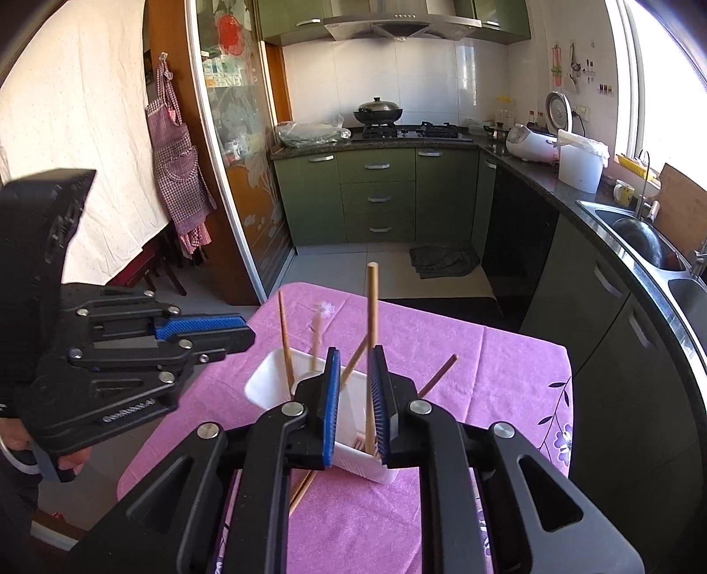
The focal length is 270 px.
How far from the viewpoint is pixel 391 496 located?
25.2 centimetres

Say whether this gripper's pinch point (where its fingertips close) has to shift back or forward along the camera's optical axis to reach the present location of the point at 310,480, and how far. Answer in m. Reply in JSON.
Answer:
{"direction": "forward", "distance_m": 0.145}

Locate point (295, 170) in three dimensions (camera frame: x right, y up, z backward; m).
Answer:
(-0.348, 0.760, -1.565)

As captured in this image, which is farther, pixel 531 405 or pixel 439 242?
pixel 439 242

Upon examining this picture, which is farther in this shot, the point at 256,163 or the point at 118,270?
the point at 256,163

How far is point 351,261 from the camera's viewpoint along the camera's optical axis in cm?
189.7

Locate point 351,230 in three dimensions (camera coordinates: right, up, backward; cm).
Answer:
(0.1, 42.1, -184.4)

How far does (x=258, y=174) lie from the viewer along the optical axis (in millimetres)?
1419

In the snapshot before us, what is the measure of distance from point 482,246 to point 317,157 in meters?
1.160

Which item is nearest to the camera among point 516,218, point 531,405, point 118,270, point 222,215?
point 531,405

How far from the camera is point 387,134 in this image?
5.063 ft

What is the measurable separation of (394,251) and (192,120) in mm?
1537

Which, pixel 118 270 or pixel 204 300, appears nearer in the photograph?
pixel 118 270

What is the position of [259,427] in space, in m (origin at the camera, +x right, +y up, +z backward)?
(-0.027, -0.040, -0.069)

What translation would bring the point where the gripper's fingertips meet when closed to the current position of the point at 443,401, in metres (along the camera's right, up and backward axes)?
(0.127, -0.116, -0.212)

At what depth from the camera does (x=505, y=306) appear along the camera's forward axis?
1238 mm

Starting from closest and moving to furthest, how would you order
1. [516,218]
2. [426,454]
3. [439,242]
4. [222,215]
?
1. [426,454]
2. [516,218]
3. [222,215]
4. [439,242]

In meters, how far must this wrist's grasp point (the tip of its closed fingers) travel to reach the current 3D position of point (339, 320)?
0.358

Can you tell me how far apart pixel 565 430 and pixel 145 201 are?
1.524 meters

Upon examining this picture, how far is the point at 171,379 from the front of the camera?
95 millimetres

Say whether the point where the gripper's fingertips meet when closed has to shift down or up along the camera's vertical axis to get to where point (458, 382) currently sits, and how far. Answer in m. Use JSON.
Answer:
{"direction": "down", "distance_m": 0.097}

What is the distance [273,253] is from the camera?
5.500 feet

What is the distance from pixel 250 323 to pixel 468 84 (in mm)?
2168

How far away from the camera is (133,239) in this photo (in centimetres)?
84.6

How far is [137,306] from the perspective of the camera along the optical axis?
0.129 m

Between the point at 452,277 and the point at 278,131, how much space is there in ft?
4.862

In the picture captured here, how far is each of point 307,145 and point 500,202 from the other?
118.9 cm
